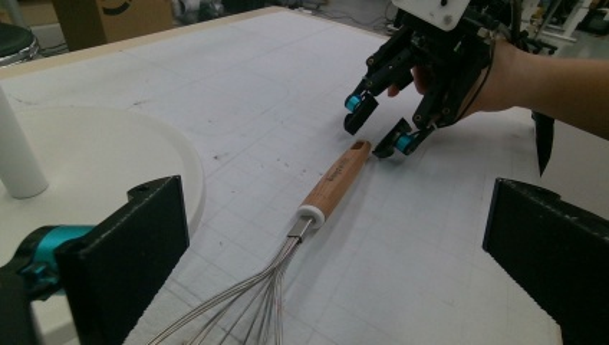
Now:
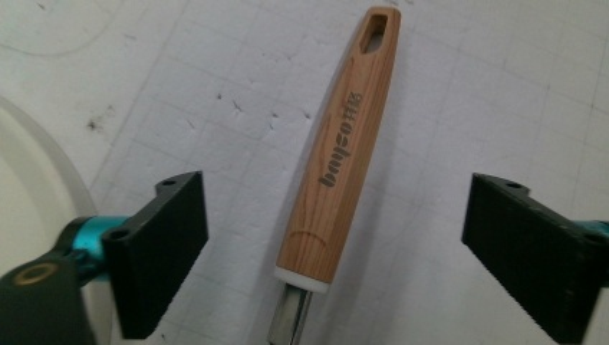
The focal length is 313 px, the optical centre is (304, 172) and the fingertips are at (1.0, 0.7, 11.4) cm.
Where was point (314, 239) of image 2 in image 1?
[321, 195]
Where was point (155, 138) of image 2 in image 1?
[244, 167]
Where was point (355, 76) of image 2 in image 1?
[347, 154]
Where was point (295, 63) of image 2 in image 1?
[317, 155]
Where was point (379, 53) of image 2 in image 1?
[360, 150]
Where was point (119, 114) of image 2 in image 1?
[229, 156]
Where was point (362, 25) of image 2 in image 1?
[352, 144]
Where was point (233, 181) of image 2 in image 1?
[278, 189]
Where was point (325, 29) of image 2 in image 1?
[334, 147]
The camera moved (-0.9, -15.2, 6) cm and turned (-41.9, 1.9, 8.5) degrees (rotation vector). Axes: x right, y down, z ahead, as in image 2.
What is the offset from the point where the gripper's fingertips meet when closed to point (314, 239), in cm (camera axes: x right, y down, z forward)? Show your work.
Match in image 1: (321, 195)
Lens distortion: small
Corrected for the turn = (321, 195) rotated by (41.9, -1.9, -8.5) degrees = (296, -72)
Shift in y = -72 - 239 = -311 px
Pixels from centre = -72 - 172 = -244 px
Depth = (focal length * move down - pixels from centre * move ahead) / shift = (313 * (-15.2) - (-244) * 6) / (-311) = (-4757.6 - (-1464)) / (-311) = -3293.6 / (-311) = 10.6 cm
Right of the camera = (x - centre x) * depth / focal length = (314 - 304) * 10.6 / 313 = 0.3 cm
Down from the camera = (y - centre y) * depth / focal length = (239 - 172) * 10.6 / 313 = 2.3 cm
Offset = (right, down, depth) - fingertips = (0.3, 2.3, 10.6) - (1.0, 0.7, 11.4) = (-0.7, 1.6, -0.8) cm
Would closing now pinch that exact spot? maybe
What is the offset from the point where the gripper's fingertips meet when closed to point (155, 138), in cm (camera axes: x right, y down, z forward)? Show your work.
Match in image 1: (244, 167)
Lens distortion: small
Corrected for the turn = (244, 167) rotated by (41.9, -1.9, -8.5) degrees = (188, -102)
Shift in y = -102 - 138 = -240 px
Pixels from centre = -102 - 172 = -274 px
Depth = (focal length * move down - pixels from centre * move ahead) / shift = (313 * (-15.2) - (-274) * 6) / (-240) = (-4757.6 - (-1644)) / (-240) = -3113.6 / (-240) = 13.0 cm
Right of the camera = (x - centre x) * depth / focal length = (155 - 304) * 13.0 / 313 = -6.2 cm
Down from the camera = (y - centre y) * depth / focal length = (138 - 172) * 13.0 / 313 = -1.4 cm
Offset = (right, down, depth) - fingertips = (-6.2, -1.4, 13.0) - (1.0, 0.7, 11.4) = (-7.2, -2.1, 1.6) cm
Would closing now pinch that exact spot? no
